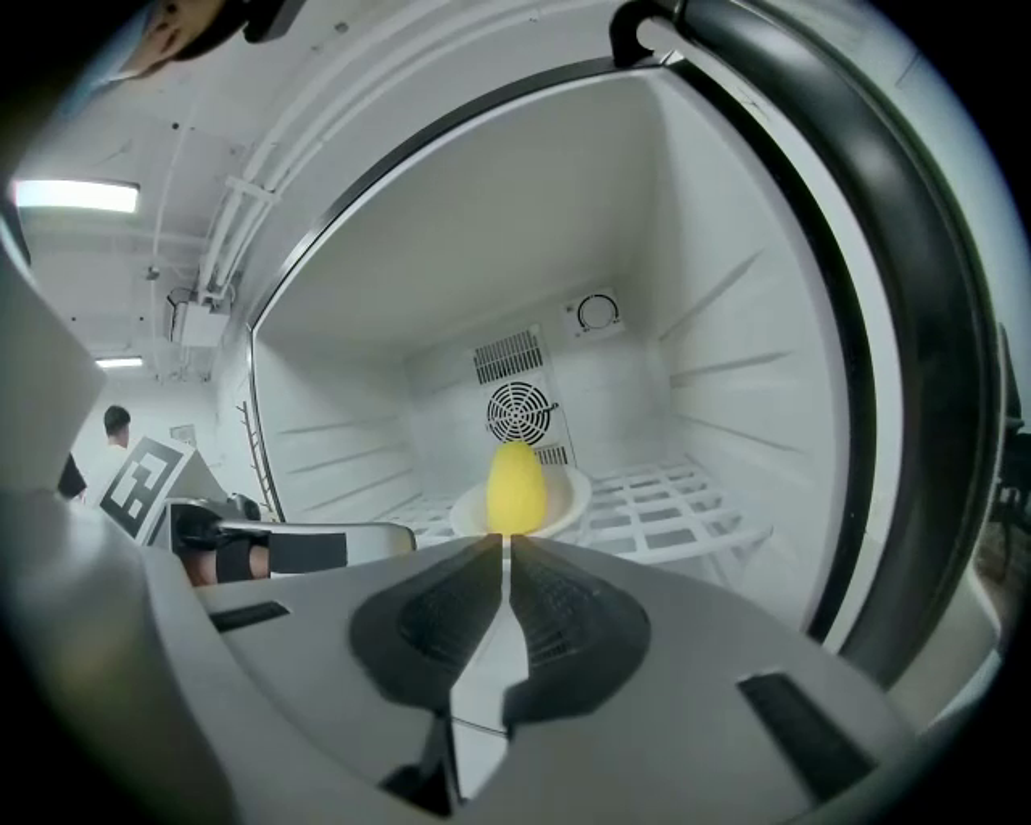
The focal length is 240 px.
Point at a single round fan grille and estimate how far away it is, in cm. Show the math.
Pixel: (521, 413)
Endpoints: (487, 410), (549, 414)
Size in pixels = √((549 - 487)² + (414 - 410)²) = 62 px
Physical size ≈ 7.9 cm
Distance from the camera = focal length × physical size / size in pixels = 240 × 7.9 / 62 = 30.6 cm
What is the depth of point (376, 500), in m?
0.269
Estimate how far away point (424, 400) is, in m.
0.345
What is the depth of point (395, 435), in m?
0.323
